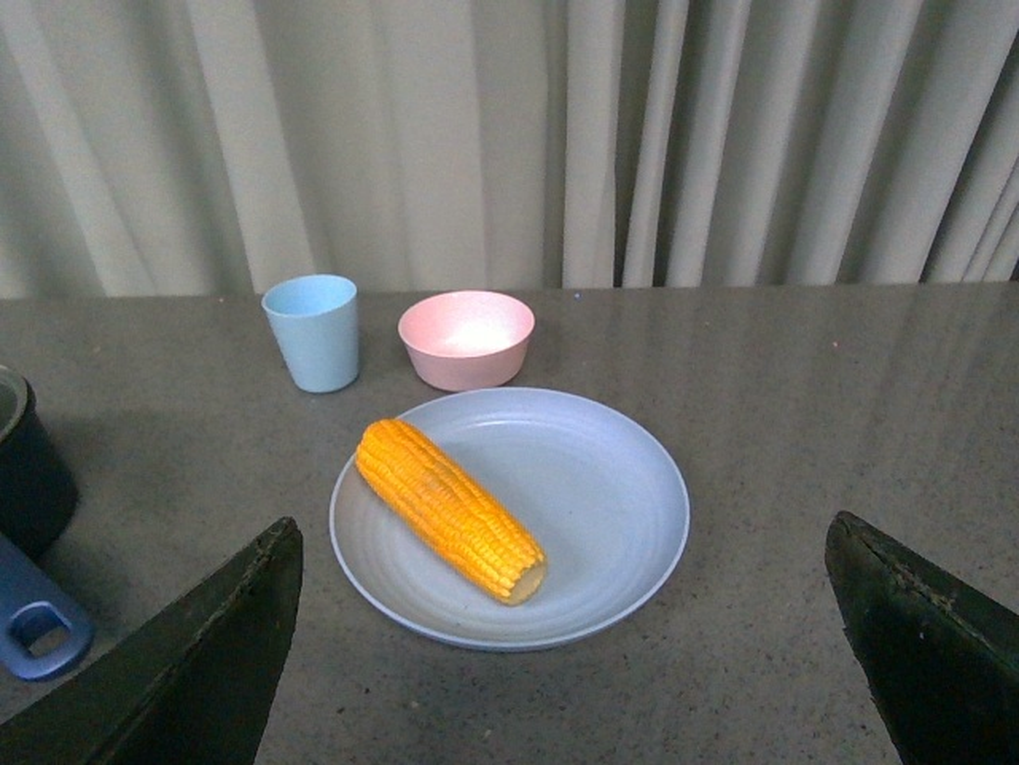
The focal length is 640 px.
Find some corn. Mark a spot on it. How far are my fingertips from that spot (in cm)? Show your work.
Where the fingertips would meet: at (559, 532), depth ≈ 10.0 cm
Corn: at (462, 521), depth ≈ 36.4 cm
Ahead = object depth - fingertip depth = 36.4 - 10.0 = 26.4 cm
Right of the fingertips ≈ -3.5 cm
Down from the fingertips ≈ 5.3 cm
Straight-line distance = sqrt(ahead^2 + right^2 + down^2) = sqrt(26.4^2 + (-3.5)^2 + 5.3^2) = 27.2 cm
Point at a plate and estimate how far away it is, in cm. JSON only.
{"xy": [575, 469], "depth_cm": 45.7}
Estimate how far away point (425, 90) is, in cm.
59.2
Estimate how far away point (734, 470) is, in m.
0.465
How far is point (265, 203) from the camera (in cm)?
66.1
